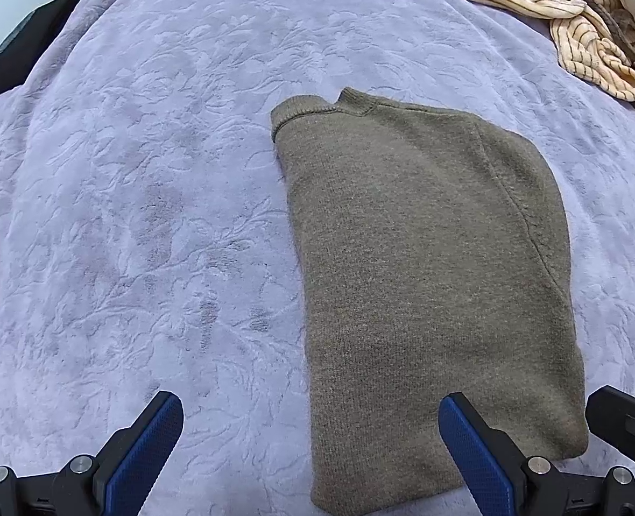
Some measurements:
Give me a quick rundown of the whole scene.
A folded brownish knit garment lies on a pale lavender, plush-looking blanket. Black gripper fingers with blue pads reach in from the bottom of the frame. Some yellowish striped cloth is bunched in the top right corner, and something dark sits at the top left.
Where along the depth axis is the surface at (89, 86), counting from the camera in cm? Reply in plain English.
I'd estimate 30.5 centimeters.
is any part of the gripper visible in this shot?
Yes, it is
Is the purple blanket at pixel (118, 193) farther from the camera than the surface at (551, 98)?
No.
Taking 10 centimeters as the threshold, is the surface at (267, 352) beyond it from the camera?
Yes.
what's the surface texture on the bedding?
Embossed leafy vine pattern
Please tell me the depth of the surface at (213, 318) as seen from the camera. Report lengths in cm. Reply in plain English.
Around 22.1 centimeters.
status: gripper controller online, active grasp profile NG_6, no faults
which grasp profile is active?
The active grasp profile is NG_6.
